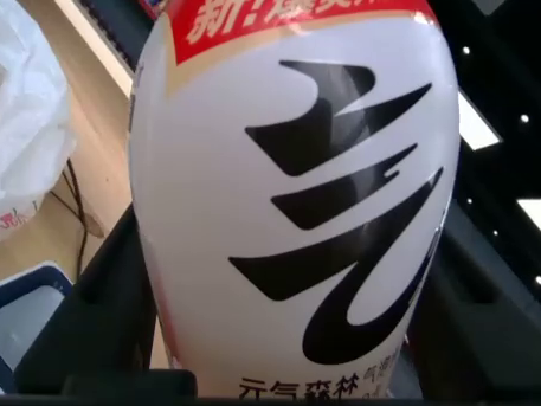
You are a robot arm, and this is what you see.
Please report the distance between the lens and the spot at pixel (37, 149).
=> 35.3 centimetres
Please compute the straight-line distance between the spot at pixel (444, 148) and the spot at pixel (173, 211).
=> 4.8 centimetres
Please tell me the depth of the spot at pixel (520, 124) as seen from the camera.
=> 325.3 centimetres
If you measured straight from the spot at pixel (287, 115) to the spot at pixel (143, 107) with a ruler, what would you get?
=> 2.5 centimetres
